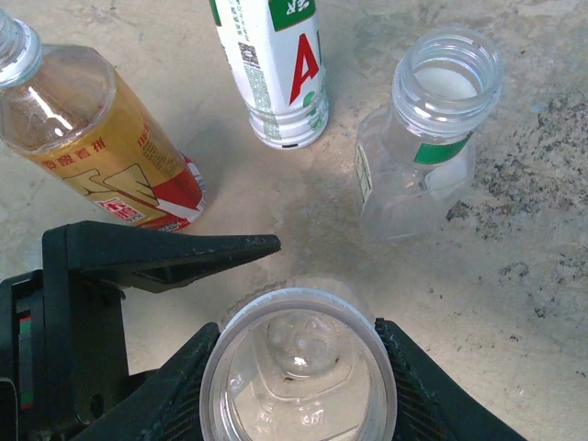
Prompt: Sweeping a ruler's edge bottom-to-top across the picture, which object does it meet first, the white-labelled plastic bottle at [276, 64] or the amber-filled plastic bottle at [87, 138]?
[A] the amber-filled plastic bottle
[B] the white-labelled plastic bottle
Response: A

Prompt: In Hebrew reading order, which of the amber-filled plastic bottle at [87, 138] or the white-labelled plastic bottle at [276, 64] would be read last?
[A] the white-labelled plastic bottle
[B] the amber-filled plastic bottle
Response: B

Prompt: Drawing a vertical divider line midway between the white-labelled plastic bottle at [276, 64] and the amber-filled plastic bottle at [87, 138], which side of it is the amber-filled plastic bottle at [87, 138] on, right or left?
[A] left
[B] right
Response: A

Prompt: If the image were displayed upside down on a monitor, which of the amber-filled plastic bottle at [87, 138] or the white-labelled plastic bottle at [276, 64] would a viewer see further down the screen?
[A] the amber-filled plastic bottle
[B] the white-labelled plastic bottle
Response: B

